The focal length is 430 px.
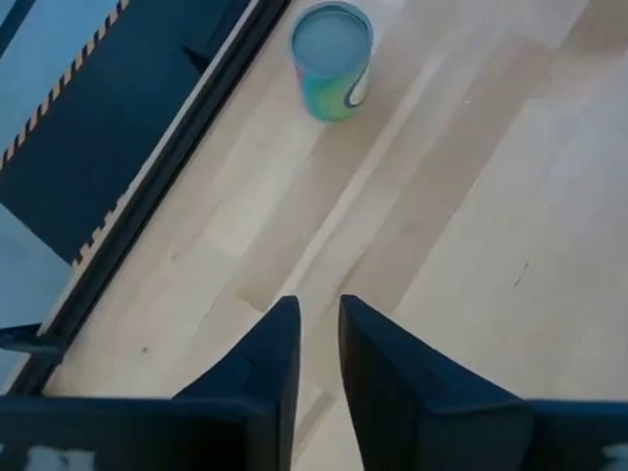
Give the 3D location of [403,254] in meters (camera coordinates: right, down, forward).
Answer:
(0.079, 0.017, 0.385)

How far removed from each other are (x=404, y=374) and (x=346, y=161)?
346 millimetres

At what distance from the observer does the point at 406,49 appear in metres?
0.409

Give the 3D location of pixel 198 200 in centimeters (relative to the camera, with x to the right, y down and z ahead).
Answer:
(-11.3, -3.4, 40.4)

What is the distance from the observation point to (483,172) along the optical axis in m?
0.390

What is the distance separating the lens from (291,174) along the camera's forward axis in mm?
401

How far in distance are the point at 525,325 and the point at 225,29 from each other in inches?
29.64

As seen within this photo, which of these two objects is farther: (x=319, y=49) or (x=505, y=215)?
(x=505, y=215)

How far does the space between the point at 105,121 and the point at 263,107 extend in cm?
111.3

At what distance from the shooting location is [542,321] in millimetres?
371

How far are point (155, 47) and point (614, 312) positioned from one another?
1391 mm

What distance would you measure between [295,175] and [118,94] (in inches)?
45.96

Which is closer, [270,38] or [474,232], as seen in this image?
[474,232]

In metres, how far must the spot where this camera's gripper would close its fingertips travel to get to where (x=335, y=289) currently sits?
0.277

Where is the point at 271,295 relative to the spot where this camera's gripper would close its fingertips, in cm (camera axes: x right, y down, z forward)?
(-4.0, 3.5, 27.8)

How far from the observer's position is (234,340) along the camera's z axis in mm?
385

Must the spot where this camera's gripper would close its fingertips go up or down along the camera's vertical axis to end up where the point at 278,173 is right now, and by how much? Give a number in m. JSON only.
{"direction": "up", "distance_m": 0.079}

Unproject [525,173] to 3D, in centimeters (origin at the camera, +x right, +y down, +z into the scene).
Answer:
(18.4, -5.4, 38.8)

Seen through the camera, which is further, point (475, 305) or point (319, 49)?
point (475, 305)

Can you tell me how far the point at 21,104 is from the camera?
135.8 centimetres

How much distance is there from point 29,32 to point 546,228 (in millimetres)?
1723

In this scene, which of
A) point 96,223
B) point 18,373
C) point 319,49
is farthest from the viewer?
point 96,223

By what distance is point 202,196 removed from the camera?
0.404 metres

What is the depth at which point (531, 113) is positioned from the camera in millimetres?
394

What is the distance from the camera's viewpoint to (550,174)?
1.267 ft

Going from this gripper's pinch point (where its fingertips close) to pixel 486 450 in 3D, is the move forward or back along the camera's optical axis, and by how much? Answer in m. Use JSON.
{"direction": "back", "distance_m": 0.065}

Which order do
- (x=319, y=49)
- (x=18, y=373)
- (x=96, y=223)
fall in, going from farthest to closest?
1. (x=96, y=223)
2. (x=18, y=373)
3. (x=319, y=49)
